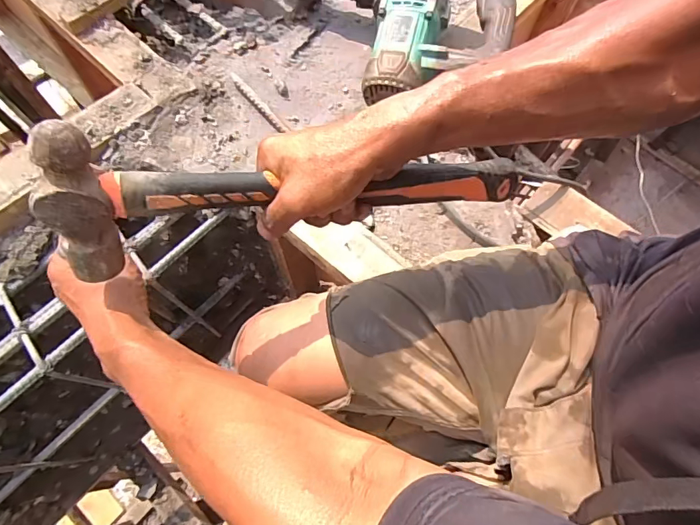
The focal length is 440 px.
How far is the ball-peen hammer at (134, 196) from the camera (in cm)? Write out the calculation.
Opposite edges: (27, 149), (512, 196)
Physical size parallel to the image plane ≈ 37.2 cm
Apparent size = √((512 − 27)² + (196 − 149)²) = 487 px
Distance from the camera = focal length × physical size / apparent size = 440 × 37.2 / 487 = 33.6 cm
